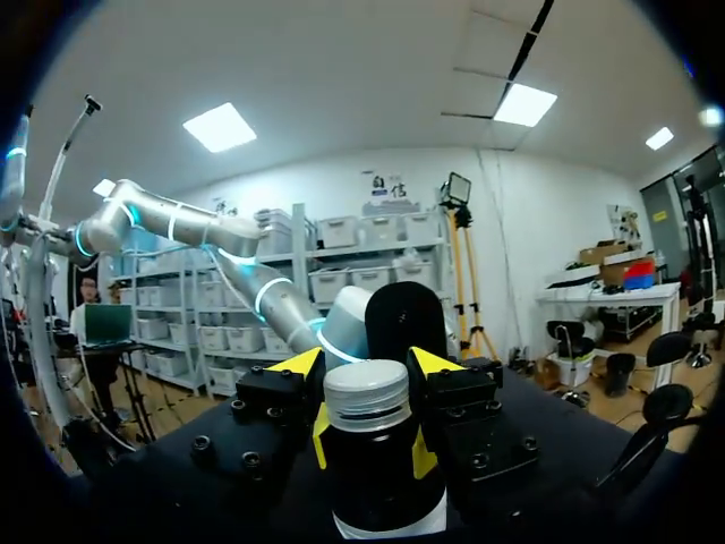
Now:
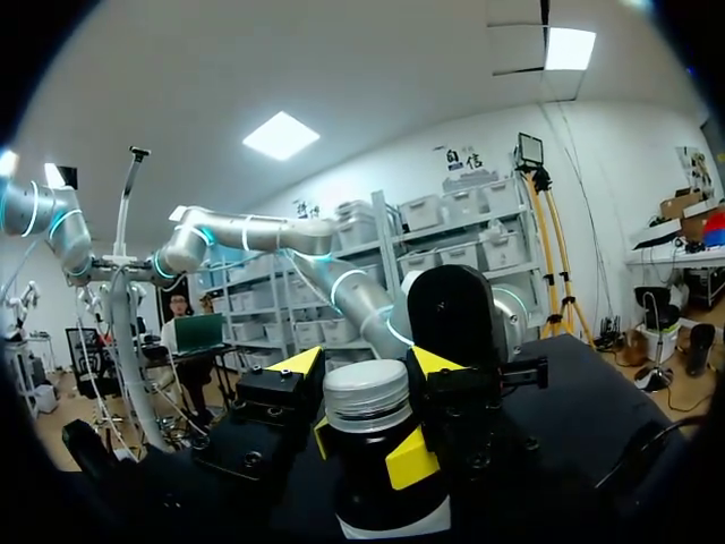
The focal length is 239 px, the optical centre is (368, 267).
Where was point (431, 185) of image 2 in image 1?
[350, 206]
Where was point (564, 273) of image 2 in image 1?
[474, 305]
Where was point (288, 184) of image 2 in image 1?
[213, 179]
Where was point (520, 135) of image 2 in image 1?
[452, 174]
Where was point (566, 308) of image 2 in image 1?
[475, 337]
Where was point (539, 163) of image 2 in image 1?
[464, 202]
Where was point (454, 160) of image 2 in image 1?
[380, 186]
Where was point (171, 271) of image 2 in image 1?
[90, 249]
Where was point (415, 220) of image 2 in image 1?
[331, 238]
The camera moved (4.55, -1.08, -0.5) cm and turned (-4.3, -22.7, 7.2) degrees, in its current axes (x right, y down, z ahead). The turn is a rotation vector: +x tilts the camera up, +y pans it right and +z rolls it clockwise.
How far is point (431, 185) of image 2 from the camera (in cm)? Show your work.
In image 1: (350, 206)
Lens distortion: small
Without the rotation = (350, 206) rotated by (4.3, 22.7, -7.2) degrees = (438, 180)
Shift in x = 438 - 431 = 7 px, too small to triangulate
Depth ≈ 225.7 cm
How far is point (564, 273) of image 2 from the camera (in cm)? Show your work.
In image 1: (474, 305)
Lens distortion: too large to triangulate
Depth ≈ 134.3 cm
